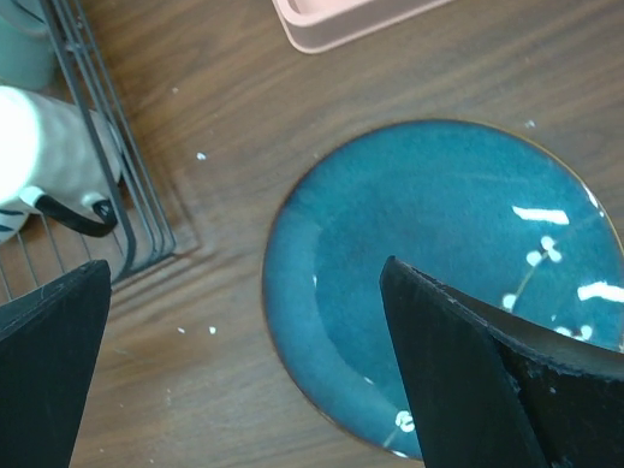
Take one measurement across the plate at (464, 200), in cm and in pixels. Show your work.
Physical span ≈ 21.1 cm
Edge pixels: (281, 356), (588, 188)
Span in pixels = √((588 - 281)² + (356 - 188)²) = 350 px
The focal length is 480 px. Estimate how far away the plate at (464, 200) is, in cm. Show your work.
Depth = focal length × physical span / span in pixels = 480 × 21.1 / 350 = 28.9 cm
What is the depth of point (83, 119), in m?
0.325
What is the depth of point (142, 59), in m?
0.402
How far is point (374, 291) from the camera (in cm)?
32.1
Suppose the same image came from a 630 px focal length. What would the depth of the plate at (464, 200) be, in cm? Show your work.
Depth = focal length × physical span / span in pixels = 630 × 21.1 / 350 = 38.0 cm
